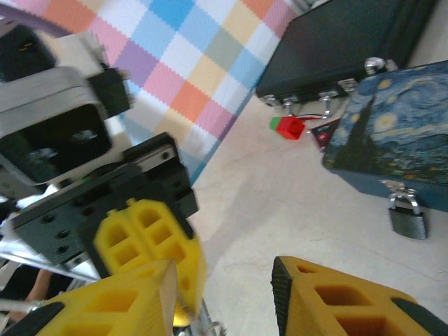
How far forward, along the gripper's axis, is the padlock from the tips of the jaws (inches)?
5.9in

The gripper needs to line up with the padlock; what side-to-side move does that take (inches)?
Right: 7.2in

